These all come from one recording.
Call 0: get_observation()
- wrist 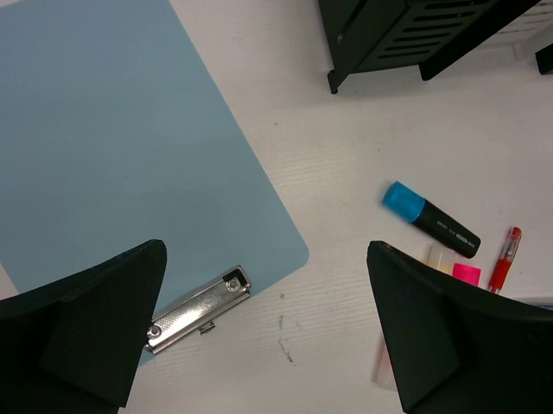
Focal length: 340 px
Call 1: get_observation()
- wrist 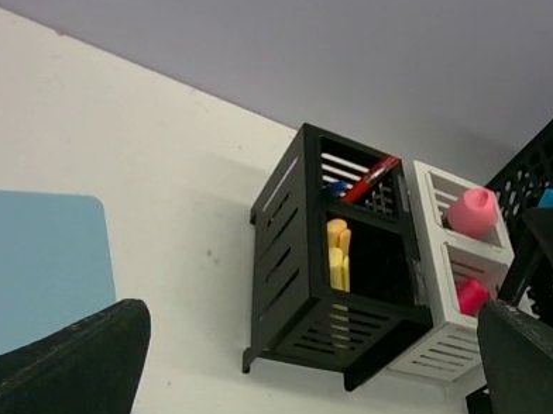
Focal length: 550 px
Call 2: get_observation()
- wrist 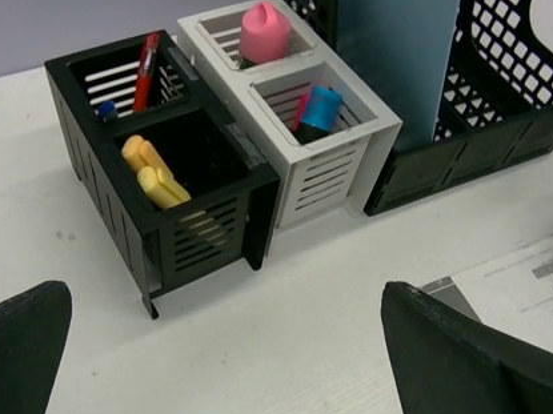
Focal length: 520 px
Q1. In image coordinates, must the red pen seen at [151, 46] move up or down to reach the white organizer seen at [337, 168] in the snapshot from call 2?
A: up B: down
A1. B

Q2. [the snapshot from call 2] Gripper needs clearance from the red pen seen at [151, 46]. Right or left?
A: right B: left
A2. A

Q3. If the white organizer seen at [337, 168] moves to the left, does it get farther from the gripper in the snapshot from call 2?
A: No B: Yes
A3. A

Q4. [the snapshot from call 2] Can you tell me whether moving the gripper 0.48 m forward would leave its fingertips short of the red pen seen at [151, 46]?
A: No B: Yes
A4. A

